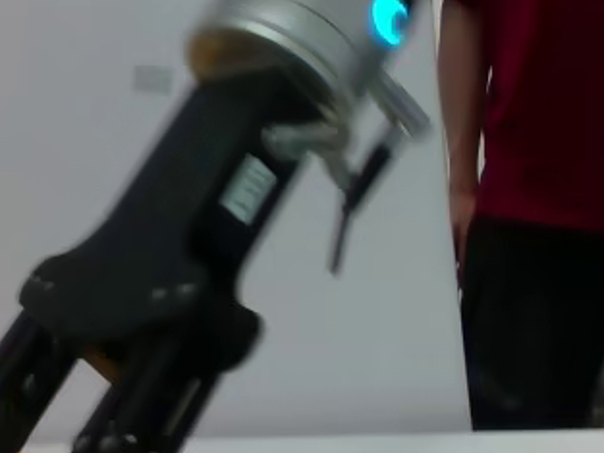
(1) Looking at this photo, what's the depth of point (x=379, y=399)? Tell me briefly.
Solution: 85.3 cm, roughly.
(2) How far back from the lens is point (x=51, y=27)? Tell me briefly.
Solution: Somewhere near 85.8 cm.
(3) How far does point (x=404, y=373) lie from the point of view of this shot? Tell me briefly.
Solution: Roughly 84.7 cm from the viewpoint.
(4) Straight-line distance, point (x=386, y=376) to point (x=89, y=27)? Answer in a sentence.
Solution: It's about 33.3 cm.
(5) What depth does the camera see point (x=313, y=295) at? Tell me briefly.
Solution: Roughly 85.1 cm.
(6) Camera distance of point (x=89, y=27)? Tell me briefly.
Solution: 85.3 cm, roughly.
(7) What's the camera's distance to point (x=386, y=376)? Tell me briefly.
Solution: Roughly 84.9 cm.
